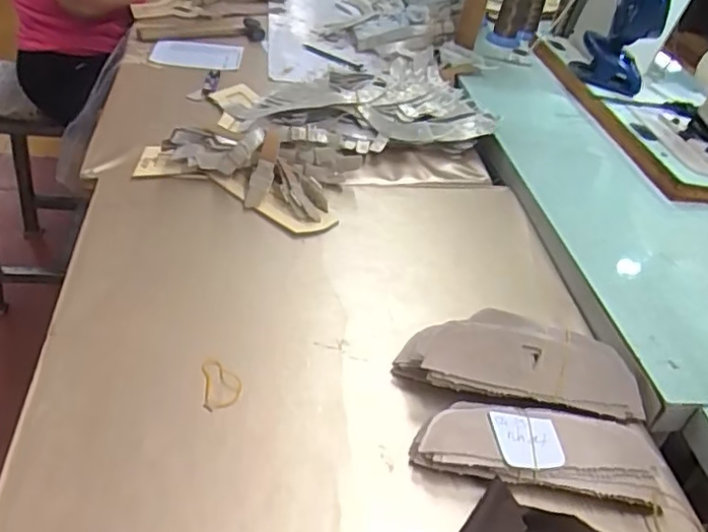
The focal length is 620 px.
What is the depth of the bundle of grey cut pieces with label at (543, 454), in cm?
50.1
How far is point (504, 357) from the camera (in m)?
0.516
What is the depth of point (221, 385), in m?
0.526
